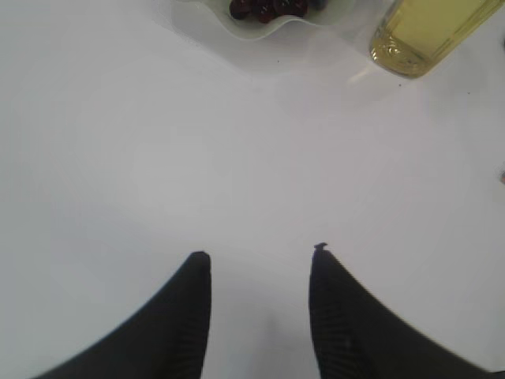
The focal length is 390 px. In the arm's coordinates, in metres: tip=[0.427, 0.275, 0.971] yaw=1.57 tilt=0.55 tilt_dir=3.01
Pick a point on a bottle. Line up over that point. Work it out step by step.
Bottle: at (420, 31)
Where the gripper would land: (236, 259)
Offset right in the picture ≈ 0.143 m
Offset up in the picture ≈ 0.181 m
Picture right, in the arm's axes = (cos(yaw), sin(yaw)) = (cos(1.57), sin(1.57)) = (0.001, 1.000)
Picture up, in the arm's axes = (-sin(yaw), cos(yaw)) = (-1.000, 0.001)
Move = offset right × picture right + offset up × picture up = 0.143 × (0.001, 1.000) + 0.181 × (-1.000, 0.001) = (-0.181, 0.143) m
Goal = tip + move = (0.427, 0.275) + (-0.181, 0.143) = (0.246, 0.418) m
Length of the move = √((-0.181)² + 0.143²) = 0.231 m
Lined up already (within 0.02 m)? 0.231 ≥ 0.02, so no
